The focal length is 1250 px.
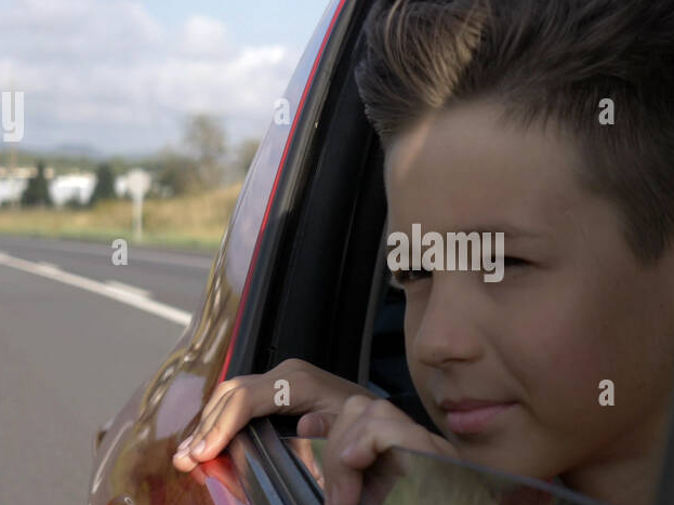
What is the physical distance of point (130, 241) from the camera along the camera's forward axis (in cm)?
4571

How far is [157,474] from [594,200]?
2.85ft

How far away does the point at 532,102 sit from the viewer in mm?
1554

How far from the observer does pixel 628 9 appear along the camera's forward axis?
1.58 meters

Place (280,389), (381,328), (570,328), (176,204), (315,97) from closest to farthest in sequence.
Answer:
(570,328)
(280,389)
(315,97)
(381,328)
(176,204)

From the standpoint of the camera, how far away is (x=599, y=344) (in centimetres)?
147

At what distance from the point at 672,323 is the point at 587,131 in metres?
0.26

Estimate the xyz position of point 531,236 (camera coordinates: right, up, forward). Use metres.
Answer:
(0.23, 0.02, 1.47)

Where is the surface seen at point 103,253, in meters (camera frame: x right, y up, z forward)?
(-6.77, -0.05, 37.10)

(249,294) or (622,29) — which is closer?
(622,29)

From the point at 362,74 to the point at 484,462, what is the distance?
68 cm

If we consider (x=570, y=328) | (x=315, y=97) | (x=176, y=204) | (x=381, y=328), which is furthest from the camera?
(x=176, y=204)

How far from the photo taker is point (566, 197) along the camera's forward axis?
150cm

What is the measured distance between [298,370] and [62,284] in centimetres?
2128

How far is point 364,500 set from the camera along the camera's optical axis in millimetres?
1425

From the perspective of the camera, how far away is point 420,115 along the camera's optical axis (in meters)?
1.69

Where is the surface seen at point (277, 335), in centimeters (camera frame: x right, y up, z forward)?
(-10, -15, 223)

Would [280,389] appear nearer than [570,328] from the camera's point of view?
No

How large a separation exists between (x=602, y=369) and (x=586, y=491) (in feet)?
0.79

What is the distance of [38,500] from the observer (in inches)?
252

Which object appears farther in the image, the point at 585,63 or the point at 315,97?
the point at 315,97

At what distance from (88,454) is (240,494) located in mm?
6117

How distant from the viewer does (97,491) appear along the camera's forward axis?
232 cm
